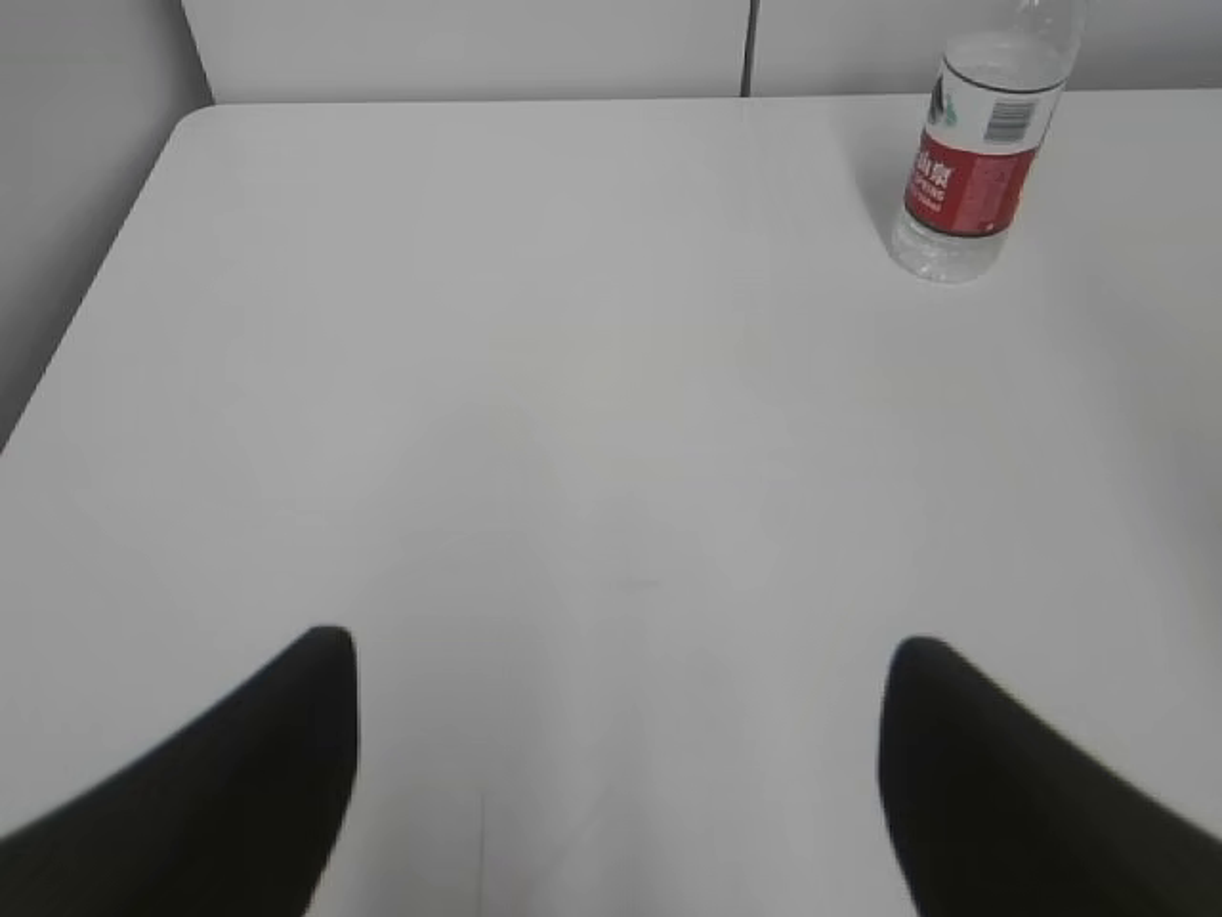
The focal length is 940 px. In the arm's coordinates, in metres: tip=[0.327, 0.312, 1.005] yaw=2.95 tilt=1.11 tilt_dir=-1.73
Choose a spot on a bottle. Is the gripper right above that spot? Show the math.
Bottle: at (1003, 75)
Going straight down, the gripper lands: below the image
Offset right in the image: about 0.176 m
Offset up in the image: about 0.378 m
Image right, in the arm's axes = (cos(yaw), sin(yaw)) = (cos(2.95), sin(2.95)) = (-0.982, 0.190)
Image up, in the arm's axes = (-sin(yaw), cos(yaw)) = (-0.190, -0.982)
Move = offset right * image right + offset up * image up = 0.176 * (-0.982, 0.190) + 0.378 * (-0.190, -0.982) = (-0.245, -0.338) m
New position = tip + move = (0.327, 0.312) + (-0.245, -0.338) = (0.082, -0.026) m
Length of the move = sqrt((-0.245)^2 + (-0.338)^2) = 0.417 m
Lined up (within 0.02 m)? 0.417 >= 0.02, so no
